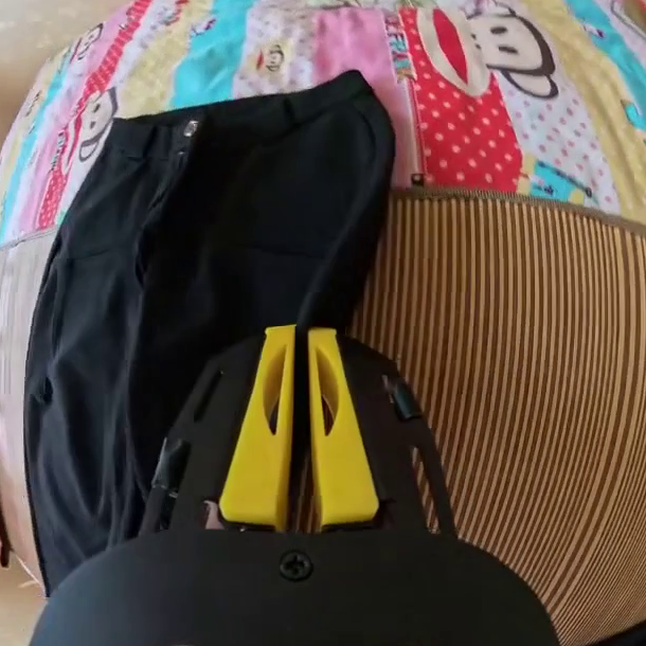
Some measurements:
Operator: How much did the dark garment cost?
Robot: The photo can't tell me that.
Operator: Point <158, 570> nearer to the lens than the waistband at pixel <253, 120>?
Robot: yep
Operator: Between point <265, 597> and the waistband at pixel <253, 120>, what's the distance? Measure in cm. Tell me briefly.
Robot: Close to 32.3cm.
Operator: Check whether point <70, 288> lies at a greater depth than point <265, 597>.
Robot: yep
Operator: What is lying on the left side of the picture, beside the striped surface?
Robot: It is a pair of black trousers.
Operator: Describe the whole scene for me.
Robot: A pair of black trousers is laid out on a brown and tan striped surface, with the top resting on a bright fabric printed with cartoon monkey faces. A black gripper with two yellow fingers reaches in from the bottom of the picture.
